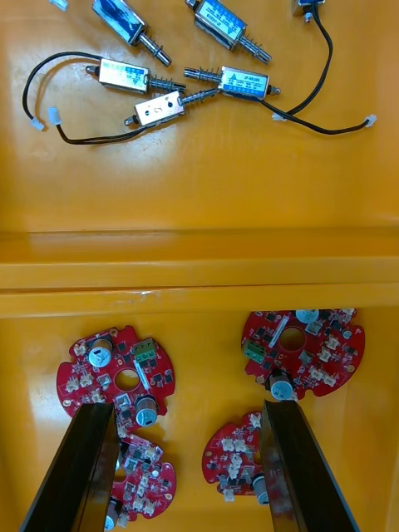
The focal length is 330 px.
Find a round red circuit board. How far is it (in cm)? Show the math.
Location: (230, 457)
Edges: (202, 457), (255, 456)
Size in the image = sqrt((255 - 202)^2 + (457 - 456)^2) = 53 px
Actual size: about 4.6 cm
Distance from the camera = focal length * actual size / size in the image = 330 * 4.6 / 53 = 28.6 cm
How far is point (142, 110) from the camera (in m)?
0.20
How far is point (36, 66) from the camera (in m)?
0.21
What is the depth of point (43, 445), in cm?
28.7
